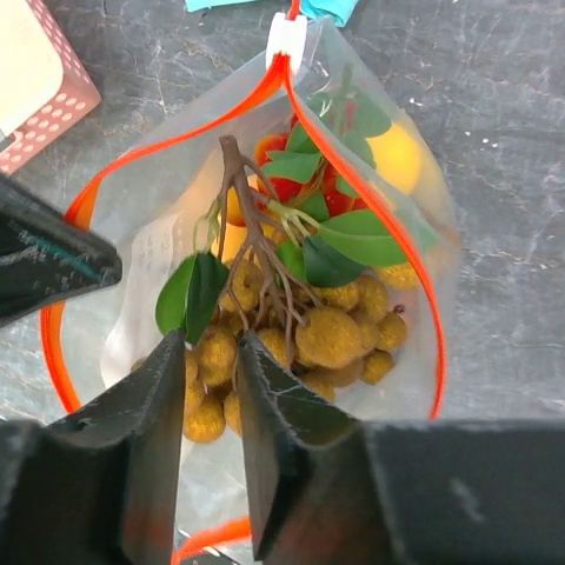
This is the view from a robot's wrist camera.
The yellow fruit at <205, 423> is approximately 23 millimeters in width.
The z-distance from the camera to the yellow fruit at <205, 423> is 228 millimeters.
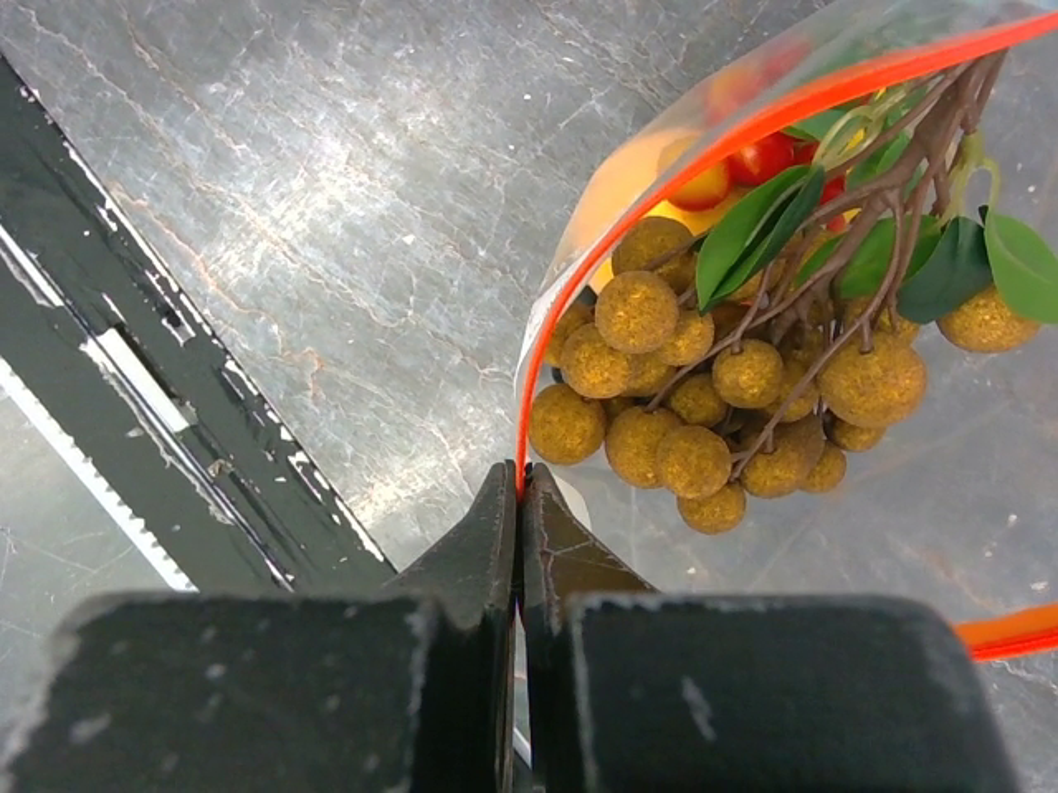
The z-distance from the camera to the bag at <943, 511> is 372 millimeters.
